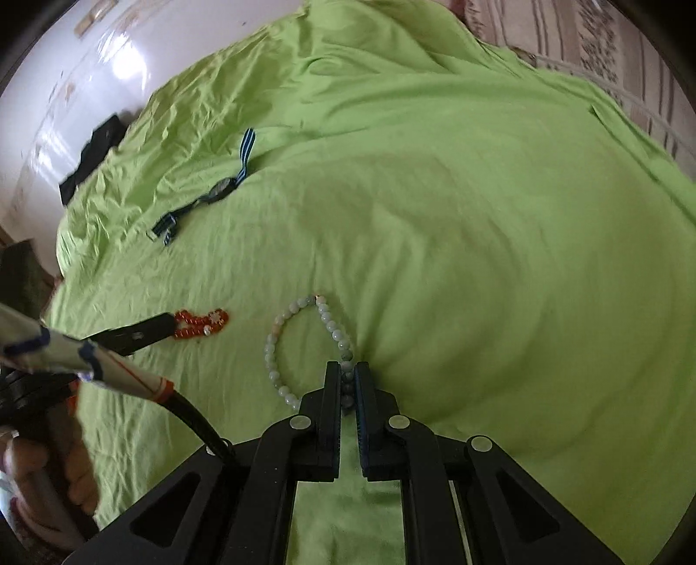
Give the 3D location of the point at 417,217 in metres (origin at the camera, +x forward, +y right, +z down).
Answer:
(0.152, 0.045, -0.050)

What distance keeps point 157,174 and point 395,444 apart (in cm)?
51.5

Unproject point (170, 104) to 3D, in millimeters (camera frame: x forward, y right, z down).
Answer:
(298, -304, -343)

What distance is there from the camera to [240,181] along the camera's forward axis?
300 millimetres

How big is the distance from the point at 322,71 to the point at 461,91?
16.5 centimetres

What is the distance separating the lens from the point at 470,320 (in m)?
0.110

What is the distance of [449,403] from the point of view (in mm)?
97

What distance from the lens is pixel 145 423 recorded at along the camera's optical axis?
158mm

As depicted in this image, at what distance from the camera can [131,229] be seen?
0.377m

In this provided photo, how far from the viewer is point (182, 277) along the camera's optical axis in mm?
233

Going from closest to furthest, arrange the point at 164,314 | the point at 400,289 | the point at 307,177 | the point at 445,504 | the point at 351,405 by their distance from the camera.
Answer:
the point at 445,504
the point at 351,405
the point at 400,289
the point at 164,314
the point at 307,177

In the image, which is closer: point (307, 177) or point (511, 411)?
point (511, 411)

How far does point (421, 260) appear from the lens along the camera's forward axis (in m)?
0.134

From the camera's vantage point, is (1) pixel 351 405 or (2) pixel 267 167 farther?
(2) pixel 267 167

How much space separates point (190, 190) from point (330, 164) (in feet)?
0.839

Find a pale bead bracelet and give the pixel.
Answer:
[279,348]

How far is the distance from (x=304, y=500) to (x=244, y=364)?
86 millimetres

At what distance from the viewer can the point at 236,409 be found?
13.6 cm
